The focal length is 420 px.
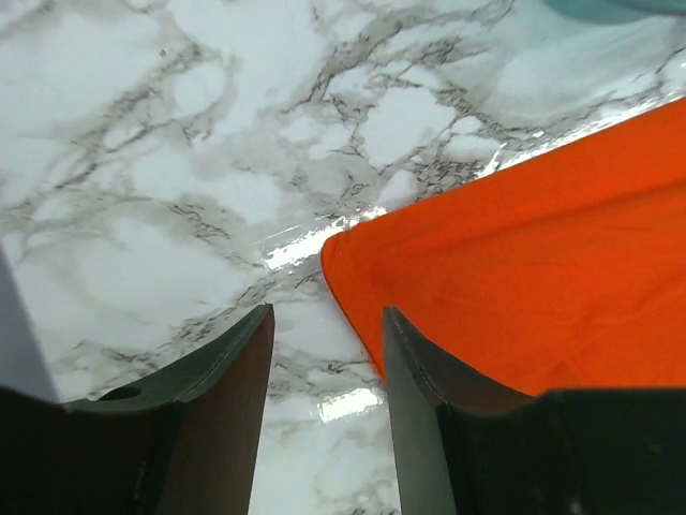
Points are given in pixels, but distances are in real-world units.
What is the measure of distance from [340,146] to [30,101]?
0.198 m

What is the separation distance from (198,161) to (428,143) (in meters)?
0.141

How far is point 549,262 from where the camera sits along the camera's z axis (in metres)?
0.246

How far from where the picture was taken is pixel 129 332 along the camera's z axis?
0.267 metres

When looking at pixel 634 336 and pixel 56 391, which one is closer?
pixel 634 336

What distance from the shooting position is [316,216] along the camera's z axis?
257mm

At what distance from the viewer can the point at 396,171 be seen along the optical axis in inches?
9.95

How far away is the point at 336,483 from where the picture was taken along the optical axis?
26.7 centimetres

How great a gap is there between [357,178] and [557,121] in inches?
4.84

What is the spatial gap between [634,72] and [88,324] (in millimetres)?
368

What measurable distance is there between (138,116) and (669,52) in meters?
0.318

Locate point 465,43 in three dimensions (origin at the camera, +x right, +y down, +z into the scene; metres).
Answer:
(0.071, -0.129, 0.246)

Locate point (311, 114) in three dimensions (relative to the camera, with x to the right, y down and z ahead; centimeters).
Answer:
(-2.1, -8.9, 25.3)

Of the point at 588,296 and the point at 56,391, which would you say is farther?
the point at 56,391

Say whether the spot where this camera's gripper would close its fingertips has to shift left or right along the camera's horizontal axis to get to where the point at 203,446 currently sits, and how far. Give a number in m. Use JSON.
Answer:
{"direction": "left", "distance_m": 0.019}

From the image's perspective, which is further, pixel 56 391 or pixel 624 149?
pixel 56 391

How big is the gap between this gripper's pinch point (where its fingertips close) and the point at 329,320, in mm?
113

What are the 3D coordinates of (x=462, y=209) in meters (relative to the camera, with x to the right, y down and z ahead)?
(0.069, -0.031, 0.247)

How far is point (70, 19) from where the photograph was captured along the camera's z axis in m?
0.257

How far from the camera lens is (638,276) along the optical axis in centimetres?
24.4

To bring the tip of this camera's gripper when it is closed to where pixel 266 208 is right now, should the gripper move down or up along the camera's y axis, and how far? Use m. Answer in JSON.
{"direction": "up", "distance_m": 0.052}

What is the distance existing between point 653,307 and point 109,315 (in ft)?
1.094

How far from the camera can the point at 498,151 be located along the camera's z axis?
0.817ft

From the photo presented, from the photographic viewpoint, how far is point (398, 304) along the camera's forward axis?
0.251 m

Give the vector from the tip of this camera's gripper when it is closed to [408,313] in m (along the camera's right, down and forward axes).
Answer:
(0.044, 0.012, 0.101)
